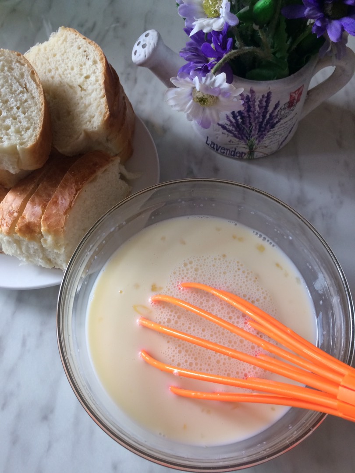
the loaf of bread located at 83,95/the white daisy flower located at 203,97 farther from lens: The loaf of bread.
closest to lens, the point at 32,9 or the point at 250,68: The point at 250,68.
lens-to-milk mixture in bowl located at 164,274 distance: 519mm.
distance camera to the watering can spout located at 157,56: 488mm.
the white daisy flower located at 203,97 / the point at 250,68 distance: 49mm.
